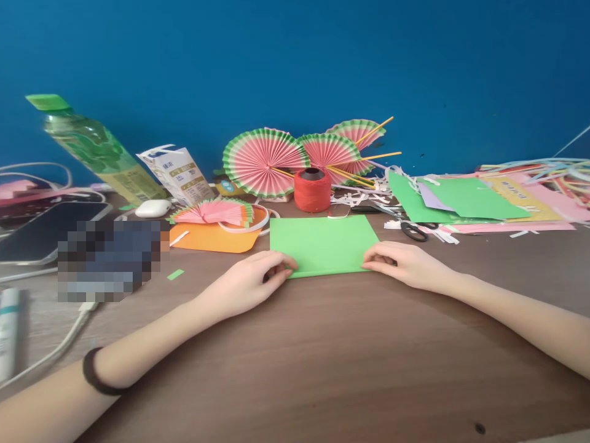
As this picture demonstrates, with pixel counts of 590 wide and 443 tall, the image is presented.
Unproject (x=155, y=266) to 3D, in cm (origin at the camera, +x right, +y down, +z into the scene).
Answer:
(-20.3, 8.9, 32.1)

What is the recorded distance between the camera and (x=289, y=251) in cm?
29.7

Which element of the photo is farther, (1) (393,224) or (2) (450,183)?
(2) (450,183)

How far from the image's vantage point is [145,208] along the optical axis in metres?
0.389

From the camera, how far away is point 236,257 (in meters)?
0.304

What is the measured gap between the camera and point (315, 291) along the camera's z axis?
0.803 ft

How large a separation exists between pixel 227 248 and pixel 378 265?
0.221 meters

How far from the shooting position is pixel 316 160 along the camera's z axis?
35.7 cm

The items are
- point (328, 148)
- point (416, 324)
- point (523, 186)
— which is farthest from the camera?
point (523, 186)

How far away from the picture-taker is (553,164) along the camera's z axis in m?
0.377

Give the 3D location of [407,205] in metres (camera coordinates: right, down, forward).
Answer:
(0.212, -0.040, 0.344)

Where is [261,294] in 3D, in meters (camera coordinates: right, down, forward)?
(-0.036, 0.107, 0.222)

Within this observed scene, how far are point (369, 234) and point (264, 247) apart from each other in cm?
17.2

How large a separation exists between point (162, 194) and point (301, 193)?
0.930ft

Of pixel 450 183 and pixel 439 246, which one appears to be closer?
pixel 439 246

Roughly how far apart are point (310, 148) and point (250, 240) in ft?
0.755

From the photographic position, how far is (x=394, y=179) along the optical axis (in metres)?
0.400

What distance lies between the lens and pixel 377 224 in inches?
13.29

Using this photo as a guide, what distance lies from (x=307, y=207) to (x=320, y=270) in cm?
15.3

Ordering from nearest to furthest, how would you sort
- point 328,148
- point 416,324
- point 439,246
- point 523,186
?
point 416,324 → point 439,246 → point 328,148 → point 523,186

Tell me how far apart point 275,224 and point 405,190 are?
285mm

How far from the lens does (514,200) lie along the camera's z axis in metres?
0.340

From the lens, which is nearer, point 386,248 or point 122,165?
point 386,248
